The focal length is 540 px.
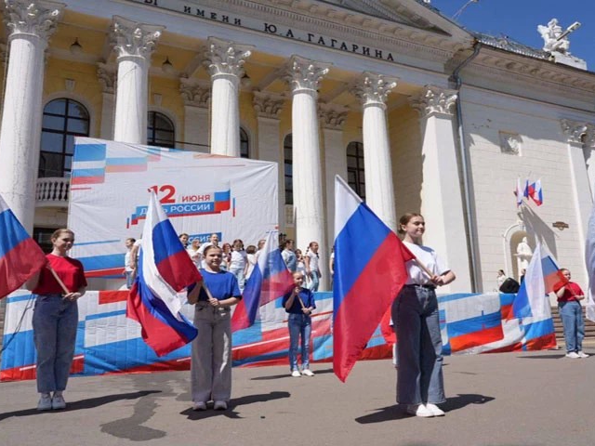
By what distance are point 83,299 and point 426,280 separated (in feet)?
22.0

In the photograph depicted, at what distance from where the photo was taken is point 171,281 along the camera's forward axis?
219 inches

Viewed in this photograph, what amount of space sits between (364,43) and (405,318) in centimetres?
1783

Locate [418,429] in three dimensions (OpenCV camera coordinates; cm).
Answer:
(97, 166, 435)

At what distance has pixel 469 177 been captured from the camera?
74.3 feet

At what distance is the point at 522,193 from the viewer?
2370 centimetres

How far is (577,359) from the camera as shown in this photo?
10.2 meters

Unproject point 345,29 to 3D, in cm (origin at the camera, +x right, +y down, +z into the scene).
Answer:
(181, -734, 2058)

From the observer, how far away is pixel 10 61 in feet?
49.6

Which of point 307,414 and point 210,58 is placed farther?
point 210,58

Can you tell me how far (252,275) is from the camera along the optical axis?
8.41 m

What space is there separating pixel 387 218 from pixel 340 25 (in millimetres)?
7521

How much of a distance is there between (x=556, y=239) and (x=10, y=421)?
2375cm

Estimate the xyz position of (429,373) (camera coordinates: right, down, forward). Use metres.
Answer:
(1.21, 1.38, 5.00)

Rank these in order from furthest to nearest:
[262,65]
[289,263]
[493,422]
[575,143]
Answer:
[575,143]
[262,65]
[289,263]
[493,422]

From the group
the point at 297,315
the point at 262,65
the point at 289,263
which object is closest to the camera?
the point at 297,315

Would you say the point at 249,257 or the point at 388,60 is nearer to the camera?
the point at 249,257

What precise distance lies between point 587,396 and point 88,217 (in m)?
12.0

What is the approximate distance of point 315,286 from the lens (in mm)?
14718

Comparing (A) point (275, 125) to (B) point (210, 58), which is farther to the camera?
(A) point (275, 125)

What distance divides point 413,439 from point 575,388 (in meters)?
3.33

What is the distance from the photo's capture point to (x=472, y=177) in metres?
22.7

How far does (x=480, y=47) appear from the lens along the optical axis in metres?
22.9
